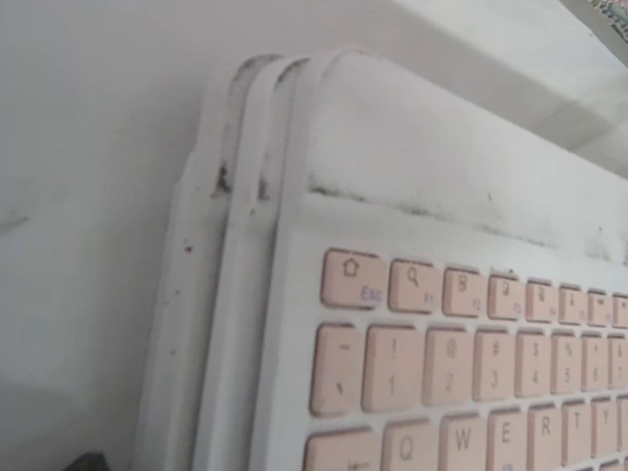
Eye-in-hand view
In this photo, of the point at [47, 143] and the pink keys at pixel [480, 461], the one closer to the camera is the point at [47, 143].
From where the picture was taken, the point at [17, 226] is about 10.1 centimeters away.
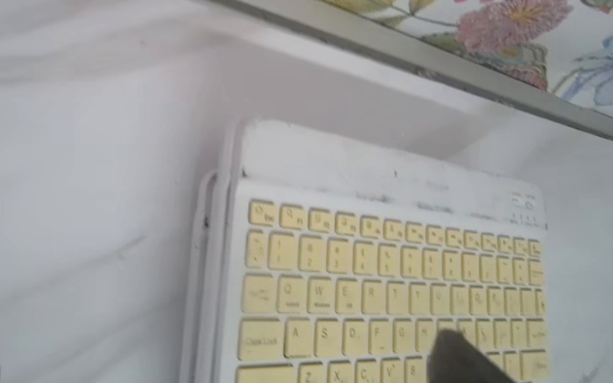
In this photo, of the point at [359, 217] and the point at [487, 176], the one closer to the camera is the point at [359, 217].
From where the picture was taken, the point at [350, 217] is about 23.3 centimeters away.
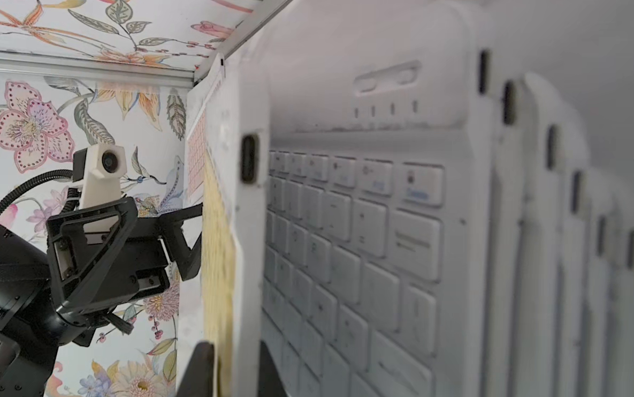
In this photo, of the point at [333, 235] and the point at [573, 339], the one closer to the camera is the point at [573, 339].
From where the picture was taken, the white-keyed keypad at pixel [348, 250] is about 12.7 centimeters away.
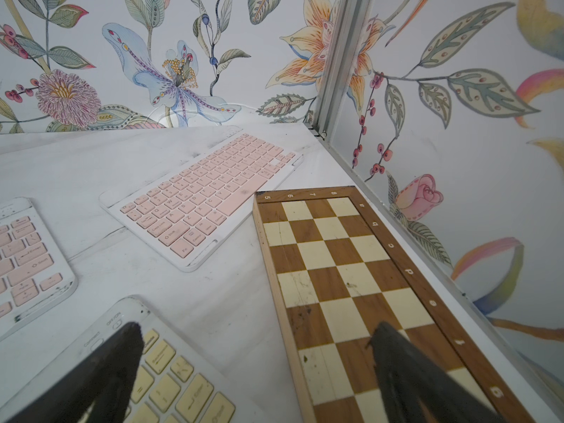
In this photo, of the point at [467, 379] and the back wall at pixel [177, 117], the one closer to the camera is the point at [467, 379].
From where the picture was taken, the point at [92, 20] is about 31.2 centimeters away.
